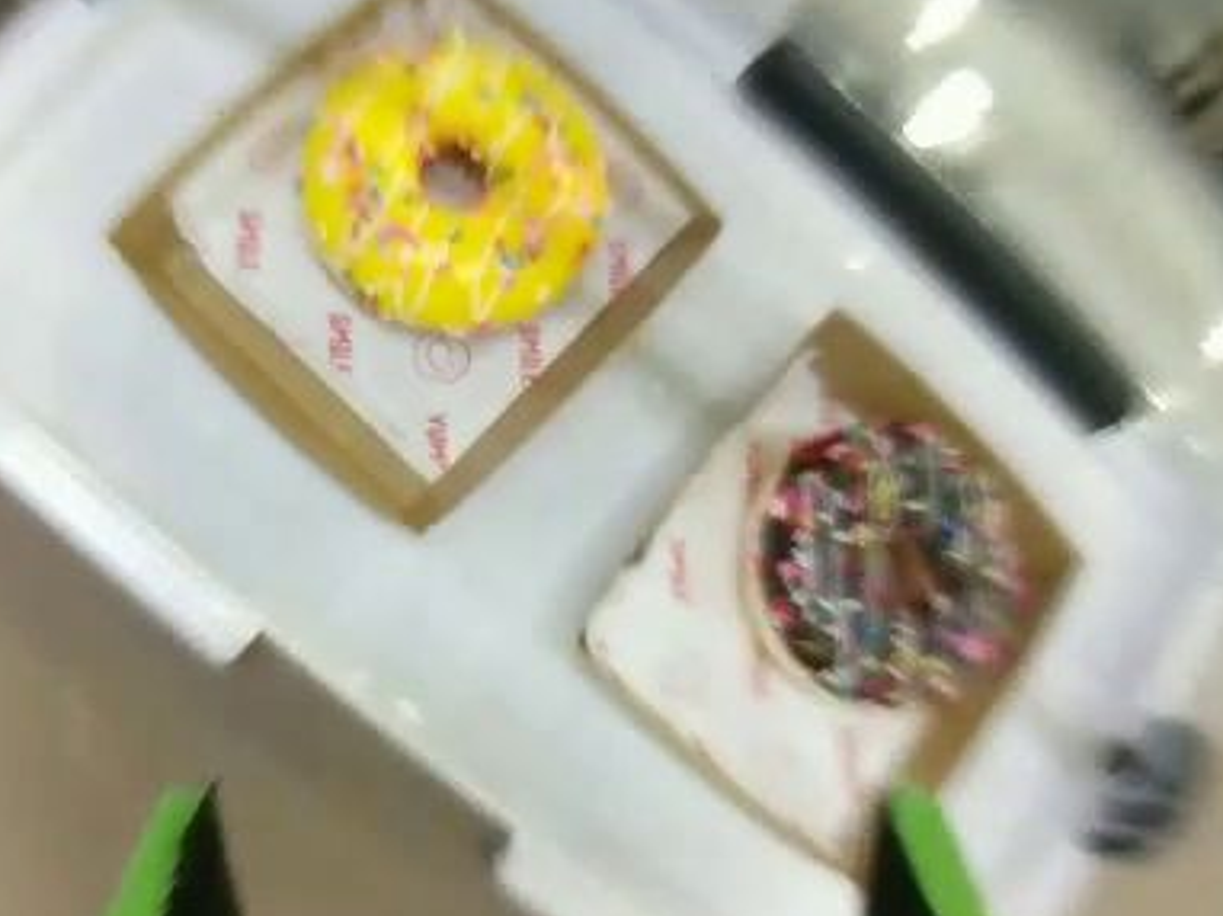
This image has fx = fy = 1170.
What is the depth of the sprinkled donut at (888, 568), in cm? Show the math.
True span ≈ 8.7 cm
Edge pixels: (868, 425), (902, 698)
Span in pixels = √((902 − 868)² + (698 − 425)²) = 275 px
Depth = focal length × true span ÷ span in pixels = 1170 × 8.7 ÷ 275 = 37.0 cm
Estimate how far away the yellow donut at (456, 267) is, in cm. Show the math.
True span ≈ 8.9 cm
Edge pixels: (312, 227), (596, 149)
Span in pixels = √((596 − 312)² + (227 − 149)²) = 295 px
Depth = focal length × true span ÷ span in pixels = 1170 × 8.9 ÷ 295 = 35.3 cm
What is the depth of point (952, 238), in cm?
18.2
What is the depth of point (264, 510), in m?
0.346
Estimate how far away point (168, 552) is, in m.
0.324
